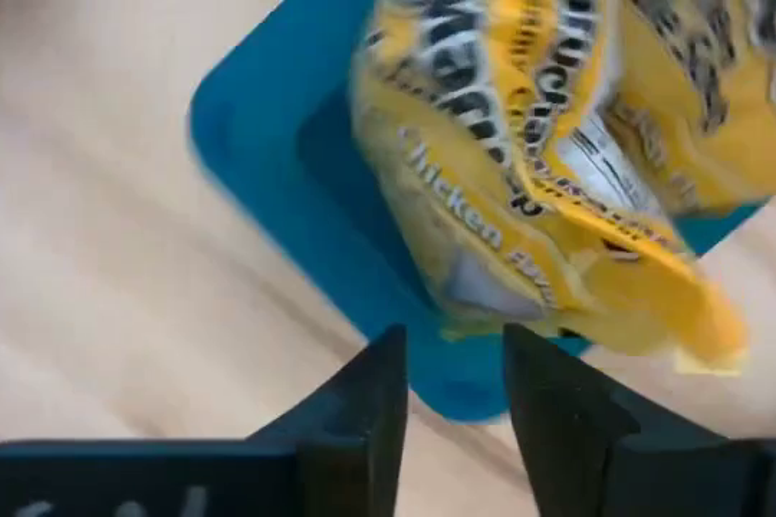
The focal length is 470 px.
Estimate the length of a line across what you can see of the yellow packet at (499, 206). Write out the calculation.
True size ≈ 6.8 cm
Edge pixels: (407, 243), (623, 157)
Size in the image = √((623 − 407)² + (243 − 157)²) = 232 px
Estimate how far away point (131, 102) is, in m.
0.186
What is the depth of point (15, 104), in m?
0.185
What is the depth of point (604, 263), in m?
0.114
